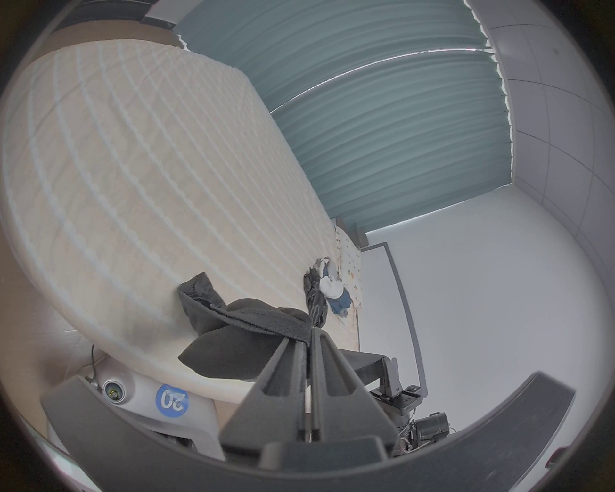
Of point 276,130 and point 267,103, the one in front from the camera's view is point 276,130.
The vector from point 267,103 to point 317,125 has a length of 0.51 metres.
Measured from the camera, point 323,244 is 1.15 metres away.
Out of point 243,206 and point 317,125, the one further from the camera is point 317,125.
